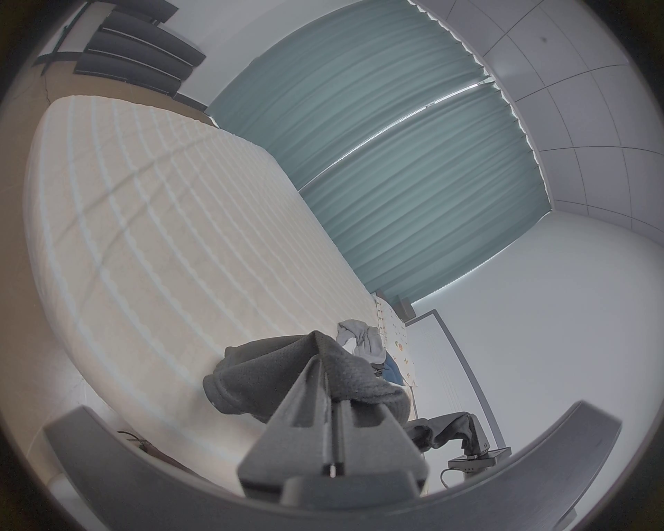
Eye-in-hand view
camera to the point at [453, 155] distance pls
1.329m
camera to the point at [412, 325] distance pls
1.589m
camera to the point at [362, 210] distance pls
1.663m
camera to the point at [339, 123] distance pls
1.405m
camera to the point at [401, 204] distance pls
1.588m
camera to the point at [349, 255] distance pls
1.847m
